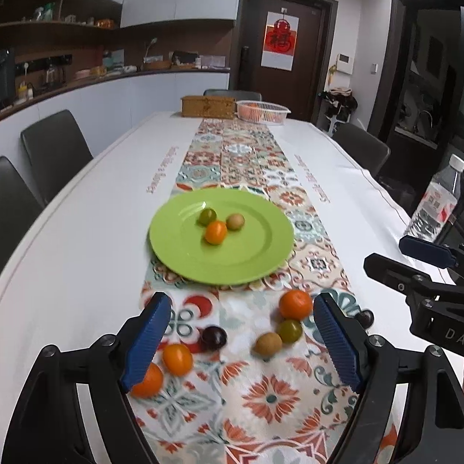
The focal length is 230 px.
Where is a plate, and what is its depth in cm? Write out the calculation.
Pixel: (251, 252)
Edges: (149, 236), (293, 236)
Size in pixels = 293 - 149 = 144 px
True size ~ 21.4 cm
Distance from the camera = focal length * true size / size in pixels = 230 * 21.4 / 144 = 34.2 cm
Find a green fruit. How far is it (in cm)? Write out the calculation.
Pixel: (290, 330)
Edges: (280, 337), (301, 323)
Size in pixels = sqrt((301 - 280)**2 + (337 - 323)**2) = 25 px
True size ~ 2.6 cm
Distance from the camera = focal length * true size / size in pixels = 230 * 2.6 / 25 = 23.9 cm
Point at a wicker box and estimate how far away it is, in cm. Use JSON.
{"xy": [196, 106], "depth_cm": 92.0}
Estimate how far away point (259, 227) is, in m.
0.370
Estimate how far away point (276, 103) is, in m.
2.143
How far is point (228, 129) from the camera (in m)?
0.819
